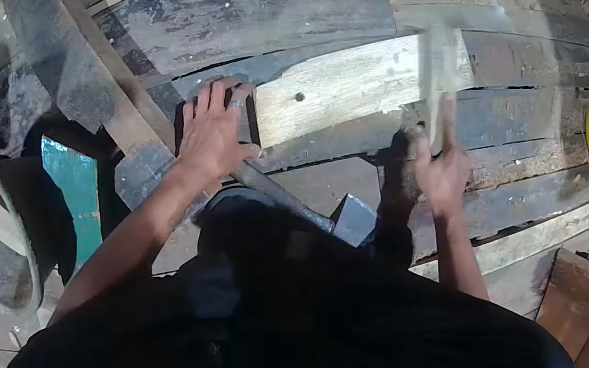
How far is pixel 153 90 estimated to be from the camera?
0.444 m

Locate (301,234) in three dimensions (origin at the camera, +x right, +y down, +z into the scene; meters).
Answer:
(0.011, 0.085, 0.514)

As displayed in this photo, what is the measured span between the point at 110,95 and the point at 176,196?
0.192 meters

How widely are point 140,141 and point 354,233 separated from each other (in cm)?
37.1

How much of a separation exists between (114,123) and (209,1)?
237mm

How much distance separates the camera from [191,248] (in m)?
0.523

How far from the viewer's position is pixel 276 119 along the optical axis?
44.9 centimetres

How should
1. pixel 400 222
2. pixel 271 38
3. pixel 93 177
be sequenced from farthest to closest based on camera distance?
1. pixel 400 222
2. pixel 271 38
3. pixel 93 177

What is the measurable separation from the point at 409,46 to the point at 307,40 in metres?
0.159

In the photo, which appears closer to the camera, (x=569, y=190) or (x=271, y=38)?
(x=271, y=38)

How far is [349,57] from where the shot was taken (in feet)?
1.402

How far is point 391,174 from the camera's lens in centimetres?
51.6

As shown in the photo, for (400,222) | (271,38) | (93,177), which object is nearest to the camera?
(93,177)

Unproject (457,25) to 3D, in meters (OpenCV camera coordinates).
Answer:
(0.280, -0.286, 0.427)

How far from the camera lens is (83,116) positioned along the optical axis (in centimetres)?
36.7

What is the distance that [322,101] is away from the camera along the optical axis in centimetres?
44.3

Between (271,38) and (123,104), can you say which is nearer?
(123,104)

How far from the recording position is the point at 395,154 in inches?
20.18

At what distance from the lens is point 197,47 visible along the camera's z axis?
16.85 inches

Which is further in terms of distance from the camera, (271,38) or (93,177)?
(271,38)

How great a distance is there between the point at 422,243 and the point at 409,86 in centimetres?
30.4

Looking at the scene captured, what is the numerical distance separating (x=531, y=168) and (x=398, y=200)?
33.6cm

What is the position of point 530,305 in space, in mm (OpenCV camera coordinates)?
(673, 335, 621)
